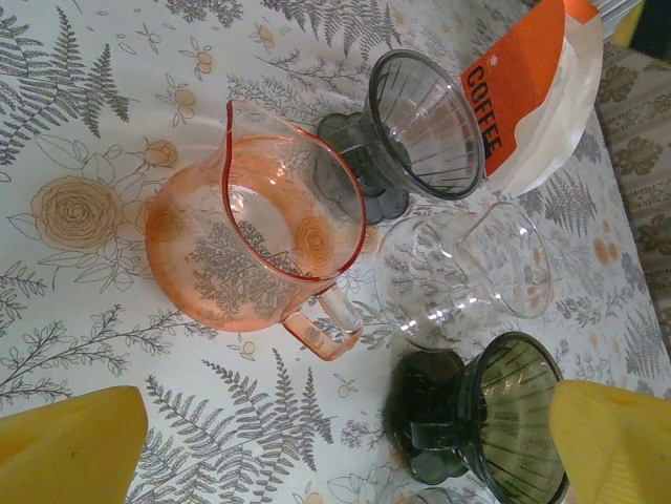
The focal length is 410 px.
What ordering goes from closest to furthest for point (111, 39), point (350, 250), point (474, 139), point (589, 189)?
point (350, 250) < point (111, 39) < point (474, 139) < point (589, 189)

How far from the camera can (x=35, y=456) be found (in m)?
0.06

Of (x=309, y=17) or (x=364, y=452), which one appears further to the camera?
(x=309, y=17)

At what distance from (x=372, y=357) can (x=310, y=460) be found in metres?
0.08

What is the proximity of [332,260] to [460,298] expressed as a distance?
167mm

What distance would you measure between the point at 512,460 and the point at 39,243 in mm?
310

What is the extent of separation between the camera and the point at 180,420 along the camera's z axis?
212 mm

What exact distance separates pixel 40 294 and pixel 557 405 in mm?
216

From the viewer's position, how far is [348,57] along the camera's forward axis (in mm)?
360

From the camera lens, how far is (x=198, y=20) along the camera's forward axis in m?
0.28

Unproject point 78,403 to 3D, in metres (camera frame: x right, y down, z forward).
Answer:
(-0.053, 0.031, 0.082)

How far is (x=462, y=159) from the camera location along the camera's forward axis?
0.972ft

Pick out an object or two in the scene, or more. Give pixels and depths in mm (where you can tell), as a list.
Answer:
- grey dripper [419,126]: 309 mm
- green dripper [503,420]: 295 mm
- clear dripper [472,278]
- jug [252,252]: 163 mm
- bag [524,95]: 384 mm

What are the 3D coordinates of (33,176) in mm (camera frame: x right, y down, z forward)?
(-152, -38, 201)

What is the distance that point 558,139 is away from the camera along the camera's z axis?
386mm

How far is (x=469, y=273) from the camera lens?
0.37 metres

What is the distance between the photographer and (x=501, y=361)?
28.2cm

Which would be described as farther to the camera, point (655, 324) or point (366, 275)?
point (655, 324)
